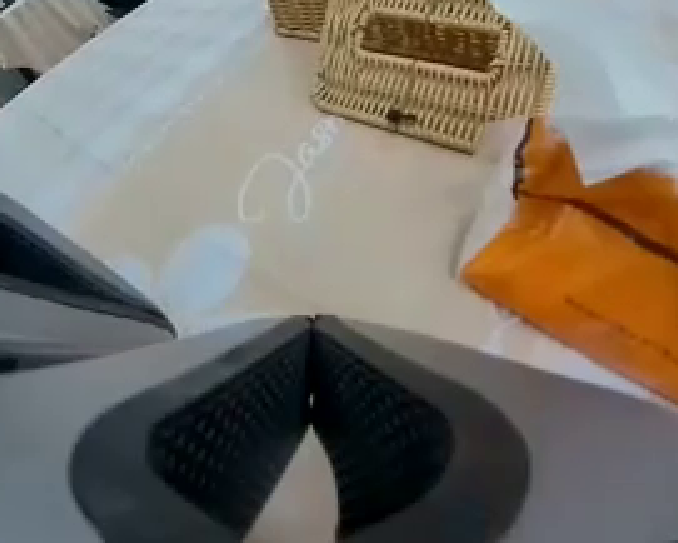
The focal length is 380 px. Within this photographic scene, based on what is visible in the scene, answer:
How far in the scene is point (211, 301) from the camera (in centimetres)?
21.9

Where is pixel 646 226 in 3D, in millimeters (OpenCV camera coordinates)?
(107, -8, 114)

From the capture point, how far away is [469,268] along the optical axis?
0.584ft

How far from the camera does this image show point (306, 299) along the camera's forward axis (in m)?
0.208

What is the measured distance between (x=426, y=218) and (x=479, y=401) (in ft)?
0.495

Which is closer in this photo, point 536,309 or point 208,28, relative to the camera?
point 536,309

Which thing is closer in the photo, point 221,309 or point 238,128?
point 221,309

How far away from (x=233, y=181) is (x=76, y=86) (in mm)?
377

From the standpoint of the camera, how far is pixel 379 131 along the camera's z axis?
9.98 inches

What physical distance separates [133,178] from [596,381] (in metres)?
0.336

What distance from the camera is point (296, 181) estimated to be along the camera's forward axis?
24.9 cm

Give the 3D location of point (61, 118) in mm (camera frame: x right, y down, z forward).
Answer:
(-348, -165, 373)

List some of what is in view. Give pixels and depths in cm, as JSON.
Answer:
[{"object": "pack", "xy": [661, 274], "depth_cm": 11.7}, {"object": "holder", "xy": [434, 68], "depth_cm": 21.5}]

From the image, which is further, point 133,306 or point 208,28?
point 208,28

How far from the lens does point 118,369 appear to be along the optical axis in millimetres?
75

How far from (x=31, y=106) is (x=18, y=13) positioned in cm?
193.0

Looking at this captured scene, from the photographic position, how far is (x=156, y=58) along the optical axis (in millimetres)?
394

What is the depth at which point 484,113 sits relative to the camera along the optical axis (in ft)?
0.686
